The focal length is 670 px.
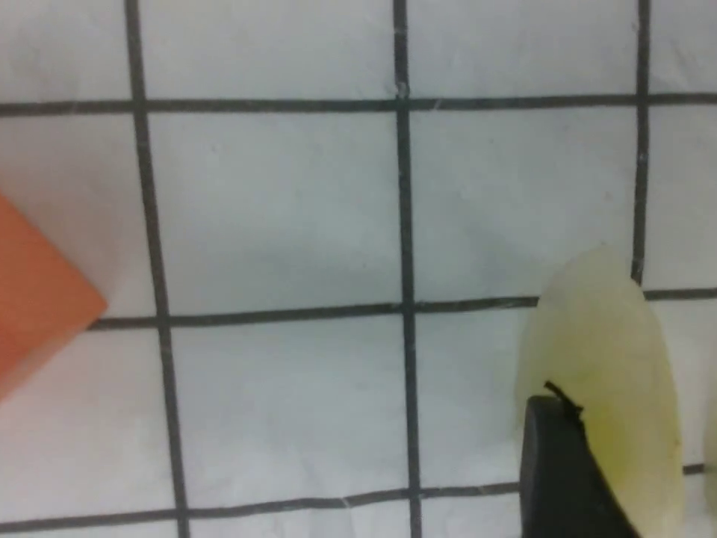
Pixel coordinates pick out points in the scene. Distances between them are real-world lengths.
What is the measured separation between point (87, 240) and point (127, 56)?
0.034 m

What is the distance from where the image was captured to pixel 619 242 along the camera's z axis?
134 millimetres

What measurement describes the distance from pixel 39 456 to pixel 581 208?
116 millimetres

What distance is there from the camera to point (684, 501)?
141 millimetres

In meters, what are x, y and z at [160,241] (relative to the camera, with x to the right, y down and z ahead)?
(-0.037, -0.005, 0.129)

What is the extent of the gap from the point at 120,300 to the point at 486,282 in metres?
0.071

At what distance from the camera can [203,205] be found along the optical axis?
5.07 inches

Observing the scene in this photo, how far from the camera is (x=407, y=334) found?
13.5 centimetres

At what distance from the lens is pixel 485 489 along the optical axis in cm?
14.0

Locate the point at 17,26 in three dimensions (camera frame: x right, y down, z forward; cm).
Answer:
(-5.9, -4.2, 12.2)

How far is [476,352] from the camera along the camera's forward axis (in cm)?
13.6

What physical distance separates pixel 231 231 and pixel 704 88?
97 mm

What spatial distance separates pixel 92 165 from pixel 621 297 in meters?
0.105

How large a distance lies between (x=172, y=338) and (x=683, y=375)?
0.105 m

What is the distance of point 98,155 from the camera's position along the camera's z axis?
0.127m

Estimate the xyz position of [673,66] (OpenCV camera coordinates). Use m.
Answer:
(0.062, -0.040, 0.130)

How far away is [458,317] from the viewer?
0.135 m

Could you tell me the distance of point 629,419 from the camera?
13.5 centimetres
